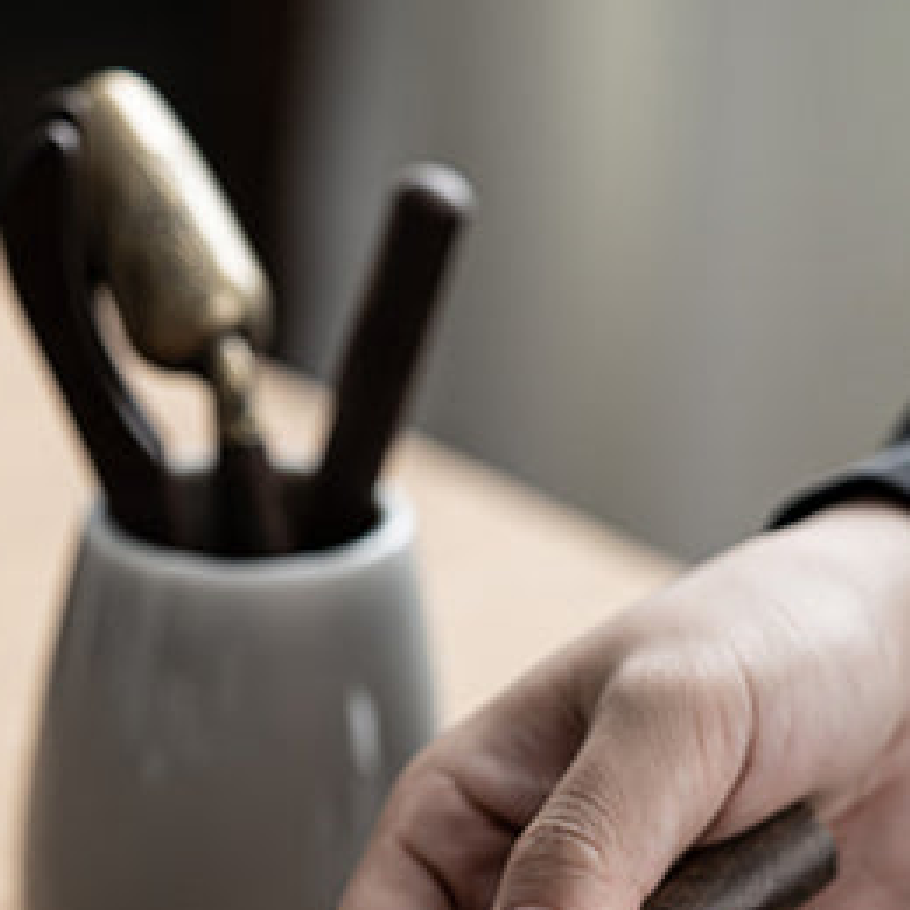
How long would a straight line from the surface at (148, 159) to the brass tea scoop seen at (183, 278) be?
0.022m
Distance of the brass tea scoop seen at (183, 278) from camera < 2m?
Yes
Depth of the surface at (71, 736) from the viewer?
0.764m
How far away from the viewer does the surface at (407, 281) sit?
0.755m
Tell me if the surface at (180, 897) is nearer to the camera than 0.4m.
No
Under 0.3m from the camera, the surface at (148, 159)?
No
